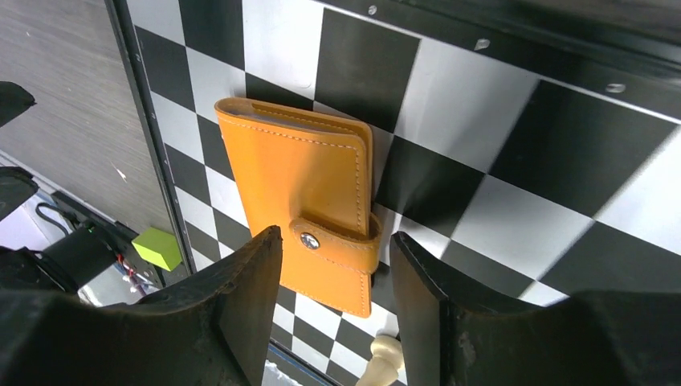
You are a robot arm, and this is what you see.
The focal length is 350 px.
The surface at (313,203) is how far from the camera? 14.9cm.
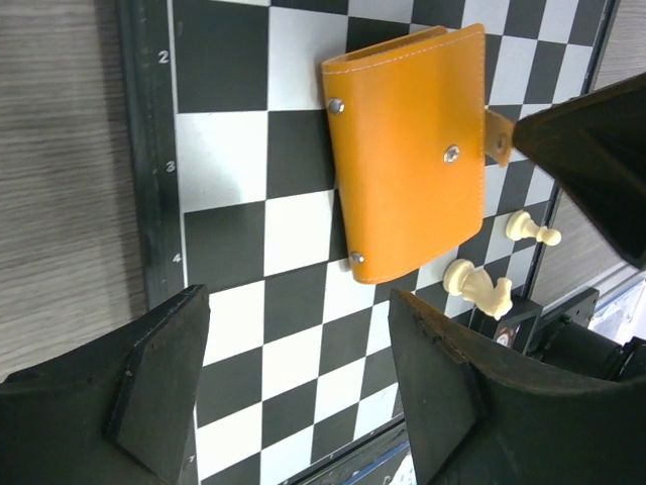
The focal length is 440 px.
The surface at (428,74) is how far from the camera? 17.9cm.
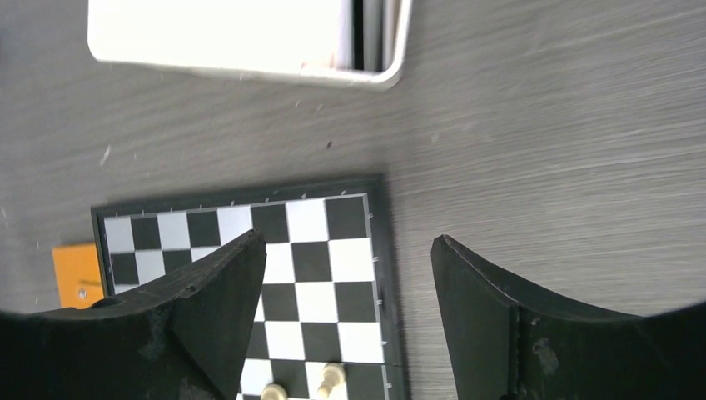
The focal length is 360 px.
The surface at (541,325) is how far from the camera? 6.4cm.
